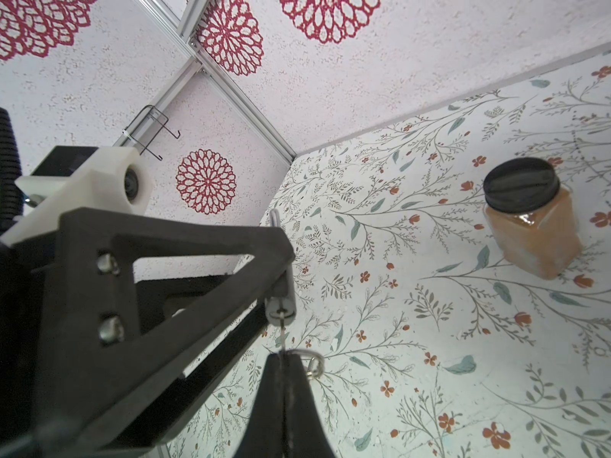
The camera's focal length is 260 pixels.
Q: How far does the keyhole located at x=280, y=311 sit to either side of the jaws?
A: 0.1 cm left
Q: What's the approach-axis offset to the keyhole located at x=280, y=311 from the fingertips?
A: 1.9 cm
Q: Estimate the vertical offset, in the tool frame, from the end-effector axis to the keyhole located at x=280, y=311.
A: 0.8 cm up
